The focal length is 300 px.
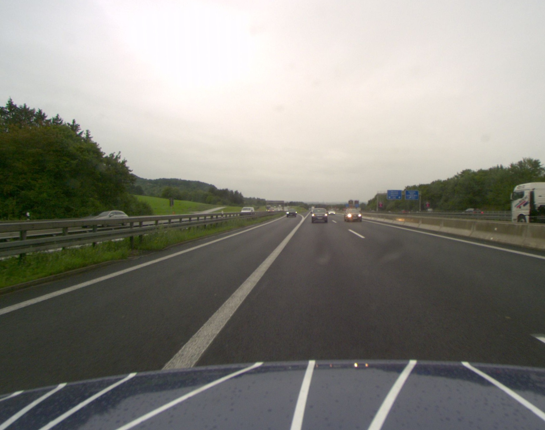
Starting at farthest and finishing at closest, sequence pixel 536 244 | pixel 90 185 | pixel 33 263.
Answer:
pixel 90 185
pixel 536 244
pixel 33 263

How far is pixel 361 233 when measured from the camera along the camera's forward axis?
18014 mm

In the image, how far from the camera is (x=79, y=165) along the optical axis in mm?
33192

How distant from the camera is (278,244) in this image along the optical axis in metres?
14.0

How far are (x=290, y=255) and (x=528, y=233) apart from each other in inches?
332

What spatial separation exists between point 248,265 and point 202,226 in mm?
13798

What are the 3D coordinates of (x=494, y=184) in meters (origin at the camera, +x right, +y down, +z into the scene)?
(55.10, -7.48, 66.50)

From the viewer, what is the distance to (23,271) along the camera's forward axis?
7.91 m

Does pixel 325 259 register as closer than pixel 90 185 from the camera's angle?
Yes

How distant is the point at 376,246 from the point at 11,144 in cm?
3109

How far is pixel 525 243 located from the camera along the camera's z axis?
9.42 meters

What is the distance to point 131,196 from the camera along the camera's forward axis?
148 feet

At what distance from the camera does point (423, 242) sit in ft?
41.5

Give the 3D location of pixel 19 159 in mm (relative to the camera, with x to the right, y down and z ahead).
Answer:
(-20999, -4759, 28625)

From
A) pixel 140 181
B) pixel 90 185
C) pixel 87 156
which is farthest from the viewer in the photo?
pixel 140 181

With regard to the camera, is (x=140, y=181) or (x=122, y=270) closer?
(x=122, y=270)

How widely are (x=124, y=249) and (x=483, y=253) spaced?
44.4 feet

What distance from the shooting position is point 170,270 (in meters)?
9.02

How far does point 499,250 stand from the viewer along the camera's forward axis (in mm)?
9798

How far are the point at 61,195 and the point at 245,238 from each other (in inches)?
910

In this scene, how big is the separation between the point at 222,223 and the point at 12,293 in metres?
18.9

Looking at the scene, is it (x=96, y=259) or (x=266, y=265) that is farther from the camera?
(x=96, y=259)

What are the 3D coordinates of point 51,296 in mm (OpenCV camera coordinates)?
(-4468, 1685, 6909)
